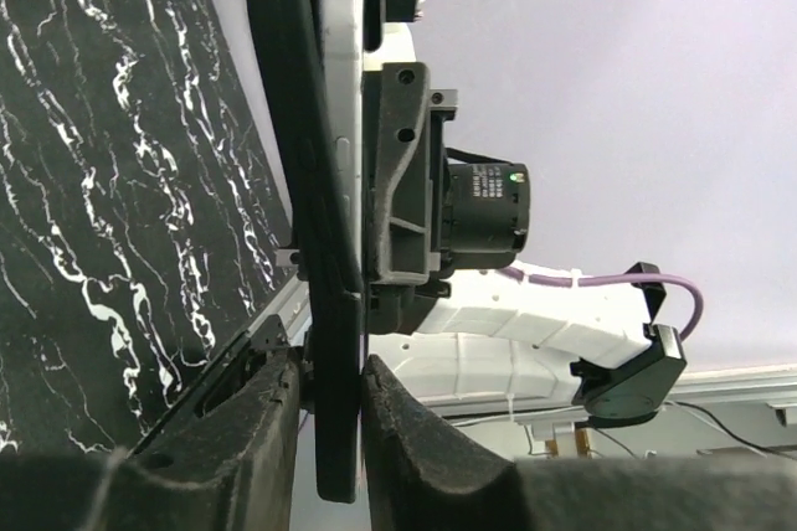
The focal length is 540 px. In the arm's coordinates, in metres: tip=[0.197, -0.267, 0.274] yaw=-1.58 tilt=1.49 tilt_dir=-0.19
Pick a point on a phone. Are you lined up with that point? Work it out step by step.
Phone: at (334, 241)
Spot straight below the gripper: left of the picture
Gap right in the picture ≈ -0.037 m (measured in the arm's xy plane; from this camera angle, the point appears right of the landing spot)
Gap up in the picture ≈ 0.012 m
Picture right, in the arm's axes = (cos(yaw), sin(yaw)) = (cos(-1.58), sin(-1.58)) = (-0.009, -1.000)
Picture up, in the arm's axes = (-sin(yaw), cos(yaw)) = (1.000, -0.009)
Move = gap right · picture right + gap up · picture up = -0.037 · (-0.009, -1.000) + 0.012 · (1.000, -0.009) = (0.012, 0.037) m
Target = tip + move = (0.197, -0.267) + (0.012, 0.037) = (0.209, -0.230) m
Length of the move = √(0.012² + 0.037²) = 0.039 m
Lined up (within 0.02 m)? 0.039 ≥ 0.02, so no
